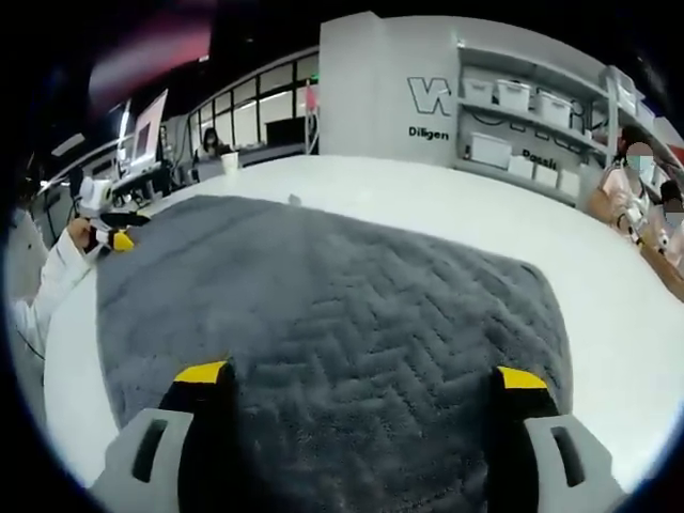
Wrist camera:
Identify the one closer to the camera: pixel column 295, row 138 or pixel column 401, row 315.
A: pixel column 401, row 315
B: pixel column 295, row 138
A
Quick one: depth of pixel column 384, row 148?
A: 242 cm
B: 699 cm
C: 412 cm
A
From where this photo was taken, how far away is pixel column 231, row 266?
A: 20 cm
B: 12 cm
A
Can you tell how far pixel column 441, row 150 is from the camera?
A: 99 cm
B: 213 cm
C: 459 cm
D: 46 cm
B
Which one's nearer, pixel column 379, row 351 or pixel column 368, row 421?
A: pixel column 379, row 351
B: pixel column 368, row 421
B
